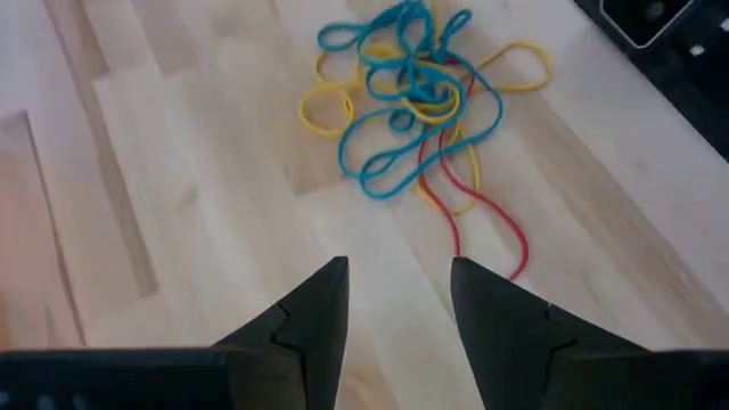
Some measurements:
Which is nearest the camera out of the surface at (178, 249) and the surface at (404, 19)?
The surface at (178, 249).
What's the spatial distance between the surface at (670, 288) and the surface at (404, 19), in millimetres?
224 millimetres.
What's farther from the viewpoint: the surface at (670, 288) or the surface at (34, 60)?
The surface at (34, 60).
